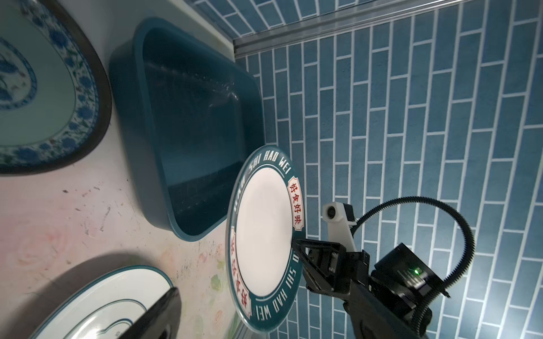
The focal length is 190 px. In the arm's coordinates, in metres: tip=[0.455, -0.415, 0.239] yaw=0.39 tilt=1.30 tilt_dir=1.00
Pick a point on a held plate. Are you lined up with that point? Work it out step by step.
Held plate: at (262, 232)
Where the gripper would land, going straight down: (23, 261)
Error right in the image ≈ 0.113 m
Error up in the image ≈ 0.016 m
Image right, in the arm's axes = (cos(yaw), sin(yaw)) = (cos(0.39), sin(0.39)) = (0.925, 0.380)
Image up, in the arm's axes = (-sin(yaw), cos(yaw)) = (-0.380, 0.925)
Move = error right * image right + error up * image up = 0.113 * (0.925, 0.380) + 0.016 * (-0.380, 0.925) = (0.098, 0.058) m
New position = tip + move = (0.455, -0.415) + (0.098, 0.058) = (0.553, -0.357) m
Length of the move = sqrt(0.098^2 + 0.058^2) = 0.114 m
Lined up (within 0.02 m)? 0.114 >= 0.02, so no
